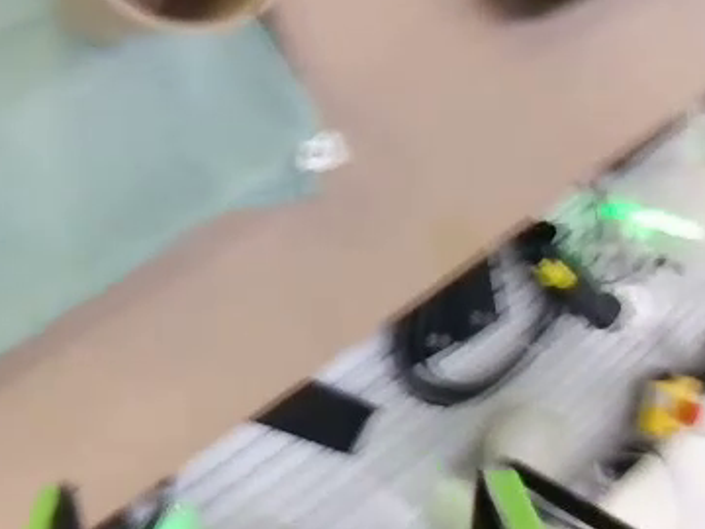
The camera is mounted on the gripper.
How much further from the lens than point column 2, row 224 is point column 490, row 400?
44.6cm
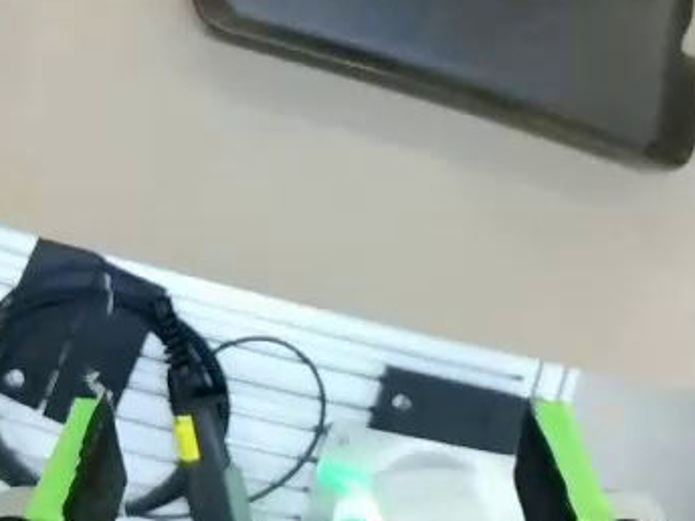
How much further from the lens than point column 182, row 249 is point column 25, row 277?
10.7cm
